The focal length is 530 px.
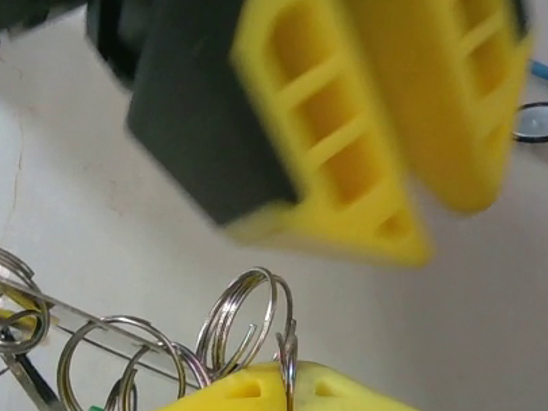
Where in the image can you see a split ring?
(252, 310)

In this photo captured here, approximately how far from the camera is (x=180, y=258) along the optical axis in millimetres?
274

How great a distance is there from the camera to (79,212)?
27.9 centimetres

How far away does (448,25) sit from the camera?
0.314 ft

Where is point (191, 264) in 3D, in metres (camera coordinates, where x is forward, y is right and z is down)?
(0.273, -0.042, 0.030)

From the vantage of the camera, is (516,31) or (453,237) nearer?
(516,31)

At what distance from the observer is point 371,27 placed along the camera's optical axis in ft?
0.352

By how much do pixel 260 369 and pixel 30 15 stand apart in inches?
2.89

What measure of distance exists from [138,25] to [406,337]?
22.3 cm

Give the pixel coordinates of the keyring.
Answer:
[103,315]

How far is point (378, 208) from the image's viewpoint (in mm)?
91

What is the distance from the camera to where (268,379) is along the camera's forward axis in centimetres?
8.3

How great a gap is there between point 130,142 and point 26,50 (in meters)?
0.095

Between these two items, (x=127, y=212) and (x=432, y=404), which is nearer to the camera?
(x=432, y=404)

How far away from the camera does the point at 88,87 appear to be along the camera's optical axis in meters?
0.319

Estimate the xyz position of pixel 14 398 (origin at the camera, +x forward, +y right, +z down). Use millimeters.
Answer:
(233, -113, 84)

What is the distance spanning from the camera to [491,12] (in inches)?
3.96

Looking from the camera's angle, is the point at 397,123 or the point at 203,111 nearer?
the point at 203,111
